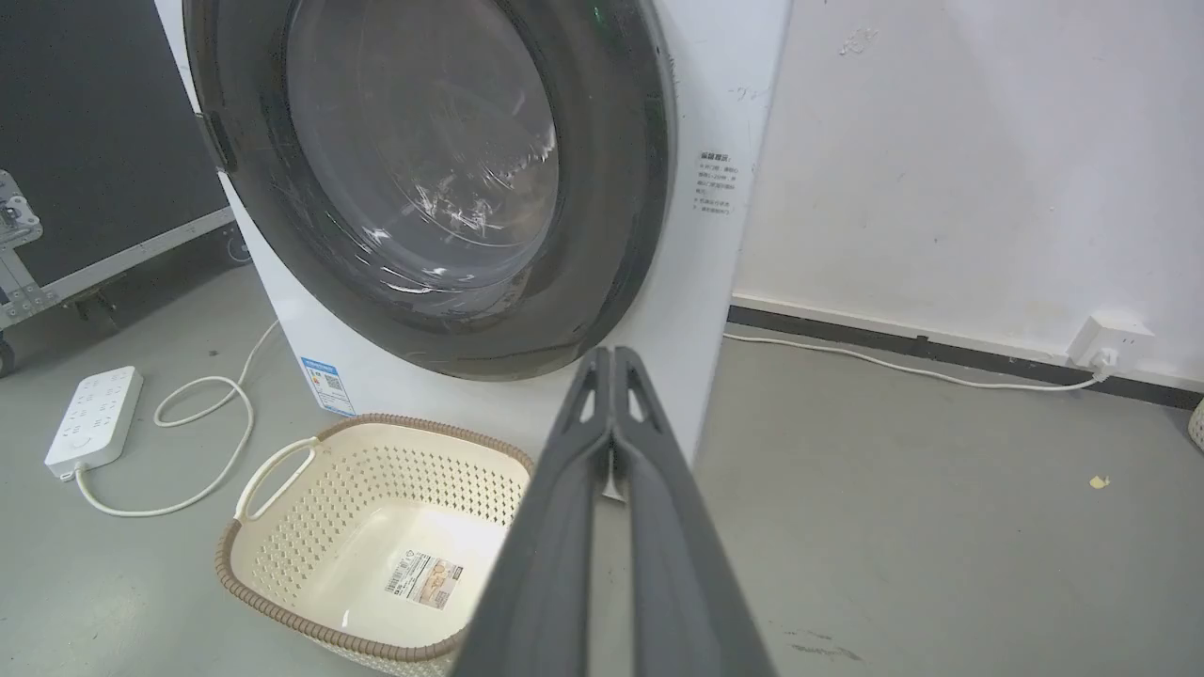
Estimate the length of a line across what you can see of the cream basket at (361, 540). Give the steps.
Actual span ~ 25.1 cm
Opposite edges: (319, 643), (412, 420)
Span in the image = sqrt((412 - 319)**2 + (643 - 420)**2) = 242 px
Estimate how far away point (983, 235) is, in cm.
78.1
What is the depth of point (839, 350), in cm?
95.0
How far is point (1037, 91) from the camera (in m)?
0.66
